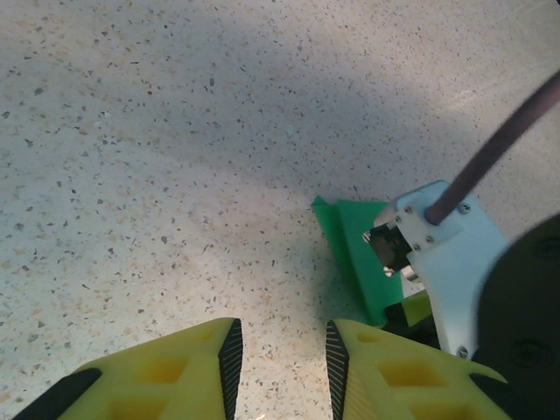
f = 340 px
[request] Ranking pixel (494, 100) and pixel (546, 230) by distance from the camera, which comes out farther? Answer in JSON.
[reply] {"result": "pixel (494, 100)"}
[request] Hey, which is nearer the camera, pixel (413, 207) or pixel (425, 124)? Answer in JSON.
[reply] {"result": "pixel (413, 207)"}
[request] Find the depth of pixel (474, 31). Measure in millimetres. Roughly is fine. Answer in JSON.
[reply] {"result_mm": 418}
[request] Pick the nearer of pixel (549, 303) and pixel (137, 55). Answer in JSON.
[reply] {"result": "pixel (549, 303)"}
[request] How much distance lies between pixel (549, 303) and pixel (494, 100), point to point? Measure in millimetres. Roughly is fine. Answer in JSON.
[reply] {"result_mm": 445}
